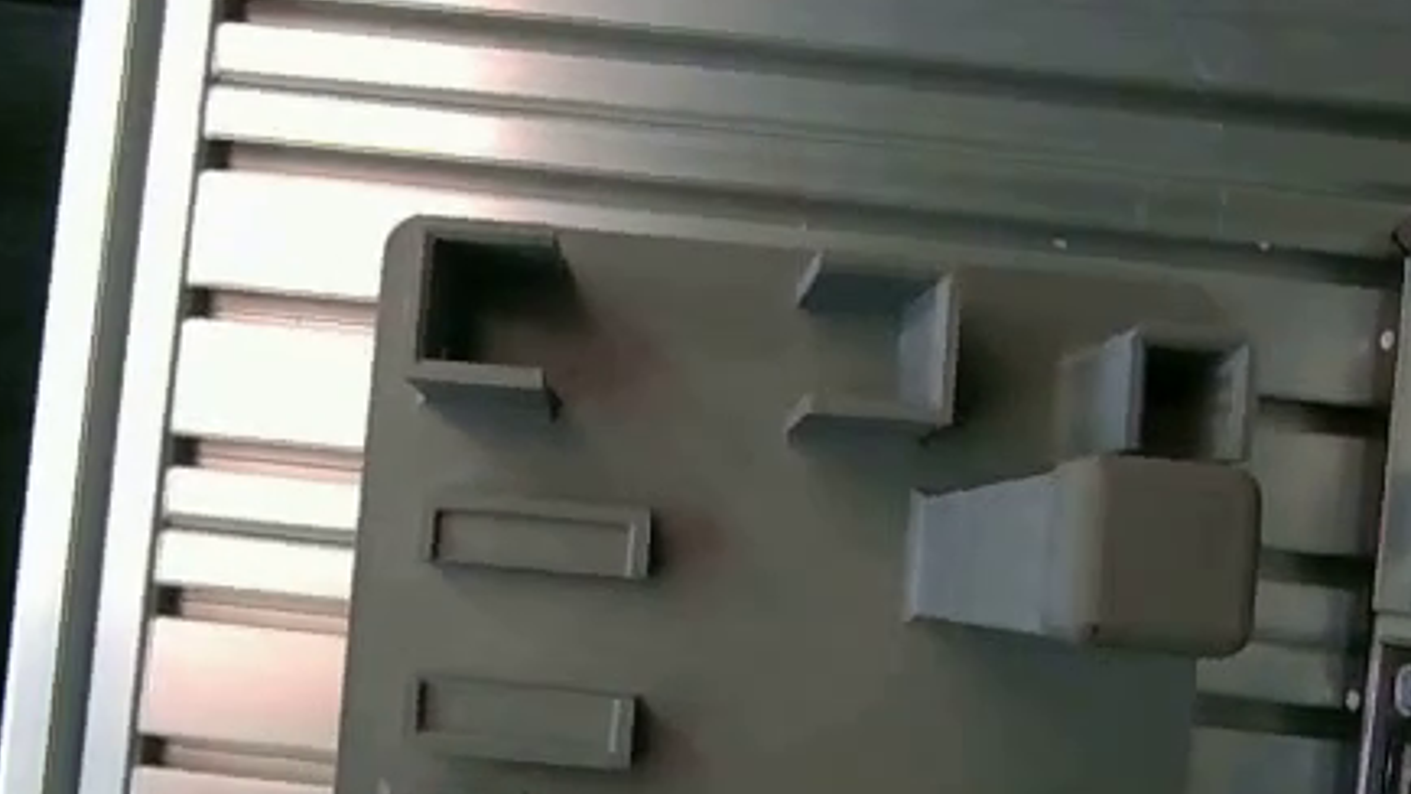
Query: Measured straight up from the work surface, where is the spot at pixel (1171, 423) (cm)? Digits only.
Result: 2.0
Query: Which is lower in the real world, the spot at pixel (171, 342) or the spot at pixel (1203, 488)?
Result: spot at pixel (171, 342)
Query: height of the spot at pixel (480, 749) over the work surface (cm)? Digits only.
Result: 1.8
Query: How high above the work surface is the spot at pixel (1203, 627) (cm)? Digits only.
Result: 14.6
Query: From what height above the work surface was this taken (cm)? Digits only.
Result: 33.8
